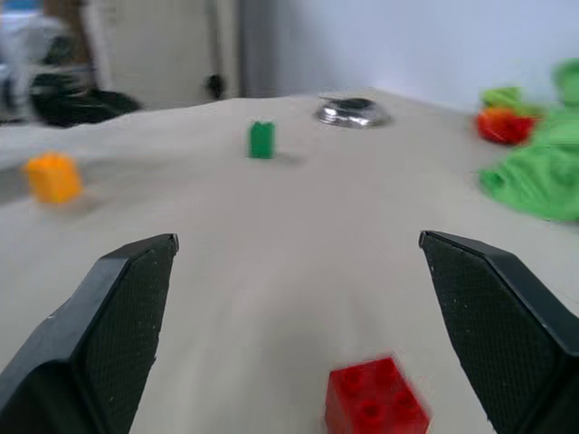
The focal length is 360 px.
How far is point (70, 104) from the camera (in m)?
0.363
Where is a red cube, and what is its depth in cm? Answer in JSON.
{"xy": [372, 406], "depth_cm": 13.9}
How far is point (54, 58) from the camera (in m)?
0.347
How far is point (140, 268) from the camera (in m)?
0.077
